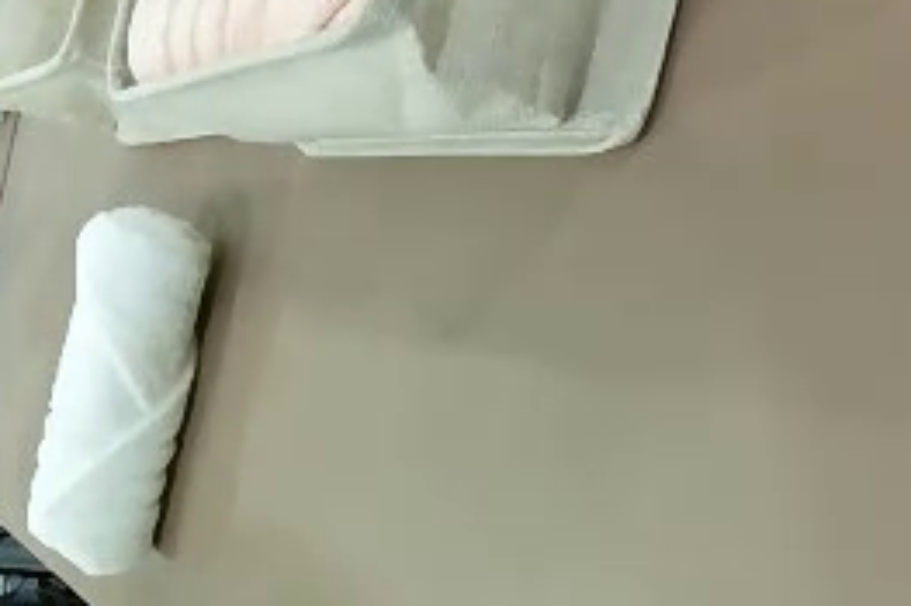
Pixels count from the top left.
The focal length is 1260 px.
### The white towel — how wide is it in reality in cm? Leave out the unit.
8.5

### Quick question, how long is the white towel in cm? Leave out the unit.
22.0

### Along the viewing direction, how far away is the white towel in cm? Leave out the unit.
71.0

